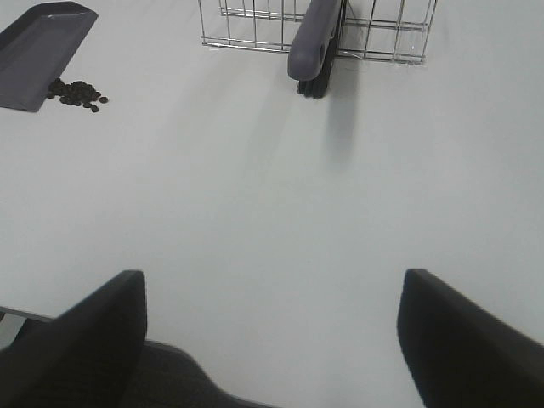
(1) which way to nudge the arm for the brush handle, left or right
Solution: right
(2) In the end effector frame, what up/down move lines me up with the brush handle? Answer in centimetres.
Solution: 6.9 up
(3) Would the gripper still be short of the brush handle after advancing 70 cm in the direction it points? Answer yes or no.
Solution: no
